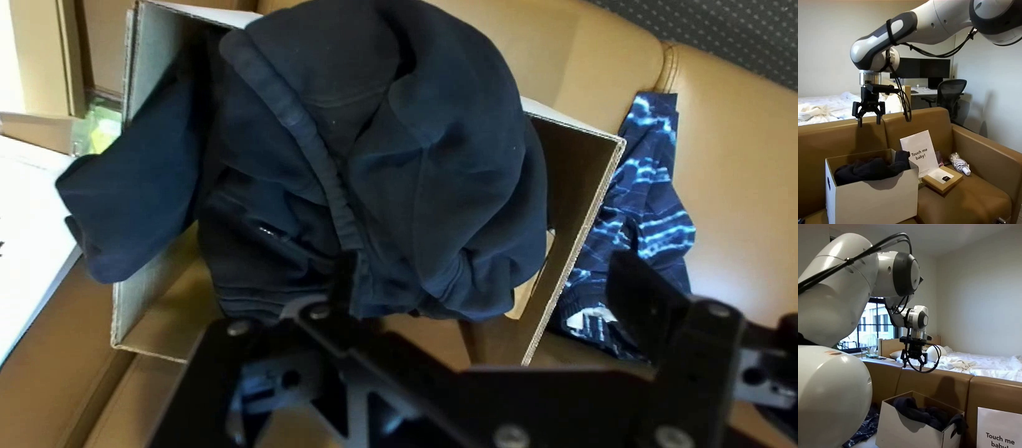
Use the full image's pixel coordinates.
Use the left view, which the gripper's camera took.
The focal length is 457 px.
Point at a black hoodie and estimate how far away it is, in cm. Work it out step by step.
Location: (375, 161)
Endpoints: (75, 166), (544, 157)
Apparent size = √((544 − 75)² + (166 − 157)²) = 469 px
Real size ≈ 36.0 cm
Depth = focal length × real size / apparent size = 457 × 36.0 / 469 = 35.1 cm
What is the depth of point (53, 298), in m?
0.464
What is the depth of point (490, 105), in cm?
29.2
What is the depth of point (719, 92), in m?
0.702
